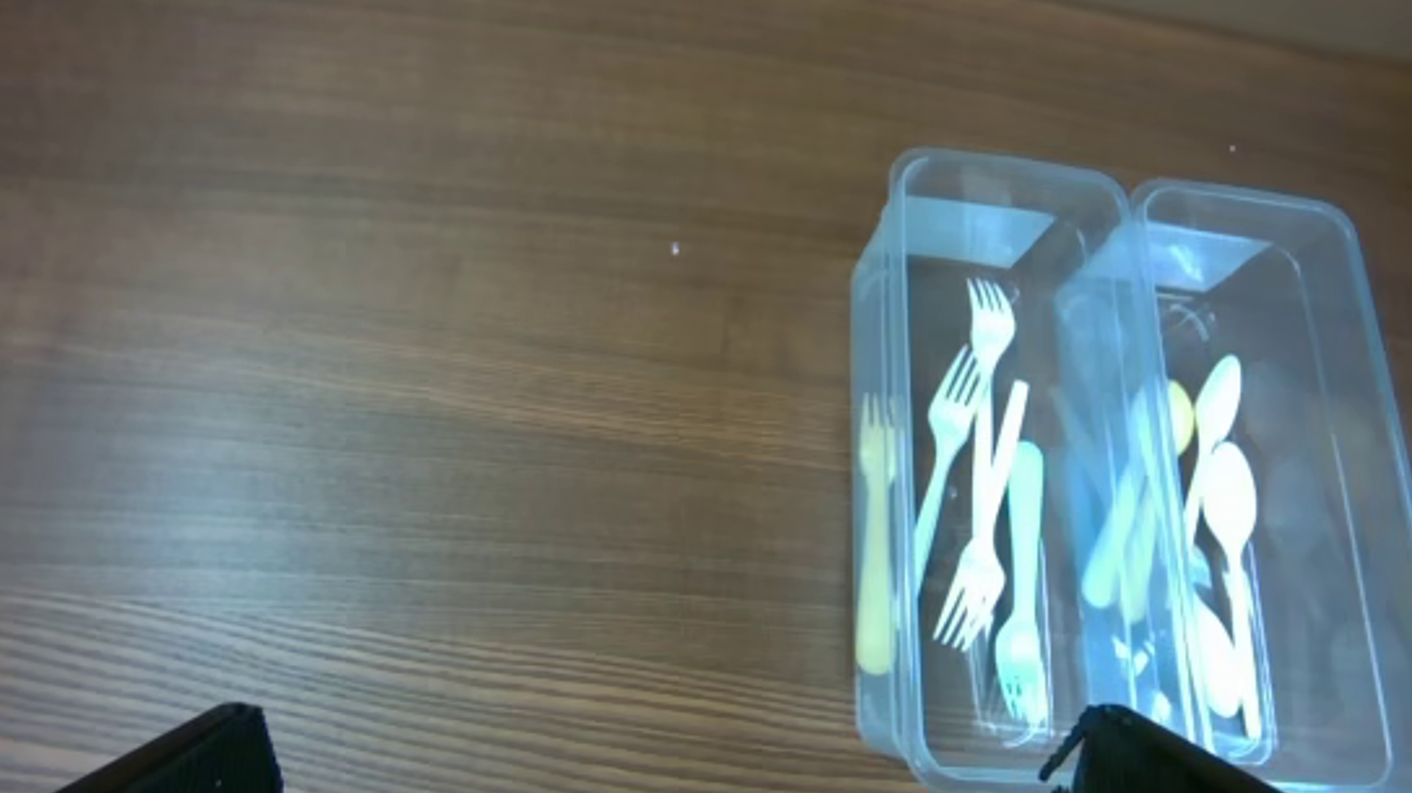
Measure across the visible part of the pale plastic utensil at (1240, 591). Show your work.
Physical size ≈ 17.0 cm
Endpoints: (1222, 443), (1259, 737)
Apparent size = √((1259 - 1222)² + (737 - 443)²) = 296 px
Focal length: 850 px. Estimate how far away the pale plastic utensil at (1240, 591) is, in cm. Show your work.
Depth = focal length · physical size / apparent size = 850 · 17.0 / 296 = 48.8 cm
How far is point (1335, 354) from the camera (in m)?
0.463
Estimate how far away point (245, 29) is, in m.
0.532
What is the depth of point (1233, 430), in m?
0.519
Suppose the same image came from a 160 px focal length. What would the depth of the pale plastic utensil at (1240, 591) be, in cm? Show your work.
Depth = focal length · physical size / apparent size = 160 · 17.0 / 296 = 9.2 cm
